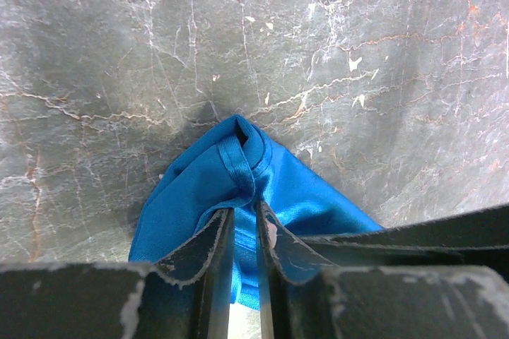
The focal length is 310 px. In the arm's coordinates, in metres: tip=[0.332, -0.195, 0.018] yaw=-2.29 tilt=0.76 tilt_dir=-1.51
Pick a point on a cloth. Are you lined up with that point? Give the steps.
Cloth: at (235, 169)
Spot straight below the gripper: (243, 208)
Gap right in the image ≈ -0.013 m
Gap up in the image ≈ 0.027 m
Image right, in the arm's axes = (cos(yaw), sin(yaw)) = (cos(-2.29), sin(-2.29)) = (-0.659, -0.752)
Image up, in the arm's axes = (-sin(yaw), cos(yaw)) = (0.752, -0.659)
Move = gap right × image right + gap up × image up = -0.013 × (-0.659, -0.752) + 0.027 × (0.752, -0.659) = (0.029, -0.008) m
Goal = tip + move = (0.332, -0.195) + (0.029, -0.008) = (0.361, -0.203) m
Distance to move = √(0.029² + (-0.008)²) = 0.030 m
Lined up (within 0.02 m)? 0.030 ≥ 0.02, so no
